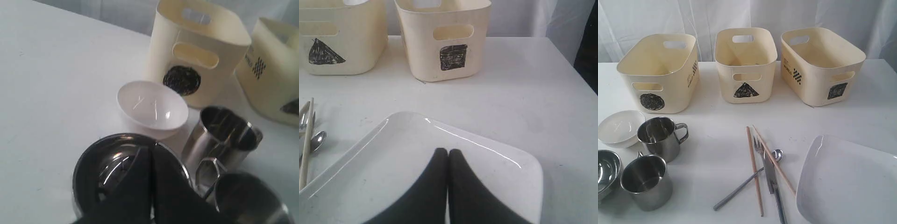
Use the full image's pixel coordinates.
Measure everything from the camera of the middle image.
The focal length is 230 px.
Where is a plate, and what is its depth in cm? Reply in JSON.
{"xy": [392, 158], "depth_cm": 33.8}
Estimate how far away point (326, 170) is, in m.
0.31
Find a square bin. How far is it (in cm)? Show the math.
Pixel: (443, 40)
Opposite edges: (404, 41), (484, 41)
Apparent span = 484 - 404 = 80 px
Physical span ≈ 16.5 cm
Distance = focal length * physical span / apparent span = 230 * 16.5 / 80 = 47.4 cm
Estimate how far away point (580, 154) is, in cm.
33.7
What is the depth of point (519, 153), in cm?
33.6
